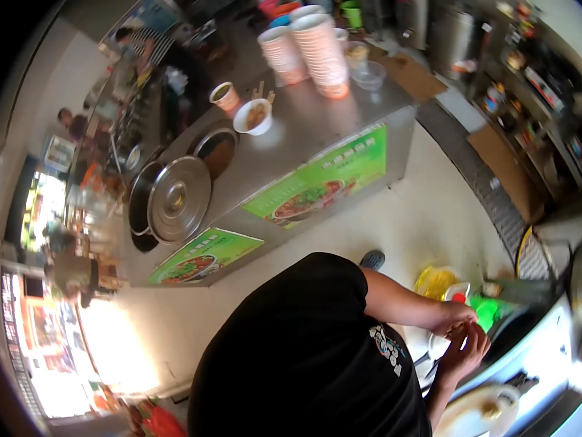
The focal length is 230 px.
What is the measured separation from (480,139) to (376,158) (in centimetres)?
94.8

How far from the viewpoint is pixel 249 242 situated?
1.16 metres

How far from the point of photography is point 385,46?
1.47 metres

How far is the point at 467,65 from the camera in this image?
91.4 centimetres

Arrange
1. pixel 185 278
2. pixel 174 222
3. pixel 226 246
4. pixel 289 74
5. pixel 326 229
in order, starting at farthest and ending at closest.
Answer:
pixel 326 229, pixel 185 278, pixel 226 246, pixel 174 222, pixel 289 74

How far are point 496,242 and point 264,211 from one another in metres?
1.32

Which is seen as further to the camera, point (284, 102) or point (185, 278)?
point (185, 278)

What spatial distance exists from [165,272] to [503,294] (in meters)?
1.86

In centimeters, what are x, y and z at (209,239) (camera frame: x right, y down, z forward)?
(-36.2, 9.2, 94.3)

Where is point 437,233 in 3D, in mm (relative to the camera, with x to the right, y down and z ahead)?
(869, 86, 1130)

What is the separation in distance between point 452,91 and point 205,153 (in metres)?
1.69

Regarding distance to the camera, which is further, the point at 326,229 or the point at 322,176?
the point at 326,229

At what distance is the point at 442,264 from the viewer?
42.87 inches

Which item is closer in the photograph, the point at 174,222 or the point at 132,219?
the point at 174,222

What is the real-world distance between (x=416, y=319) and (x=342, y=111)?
2.596ft

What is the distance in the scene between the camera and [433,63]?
1193 millimetres

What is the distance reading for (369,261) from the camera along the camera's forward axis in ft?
4.00

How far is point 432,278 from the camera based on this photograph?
1.00 m

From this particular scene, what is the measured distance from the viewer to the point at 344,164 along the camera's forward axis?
84.6cm

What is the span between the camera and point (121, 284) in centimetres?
223.3

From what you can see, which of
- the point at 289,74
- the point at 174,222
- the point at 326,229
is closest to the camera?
the point at 289,74

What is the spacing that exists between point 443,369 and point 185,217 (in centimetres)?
101.9

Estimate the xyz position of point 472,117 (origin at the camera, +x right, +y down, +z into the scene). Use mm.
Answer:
(1225, -725, 1059)
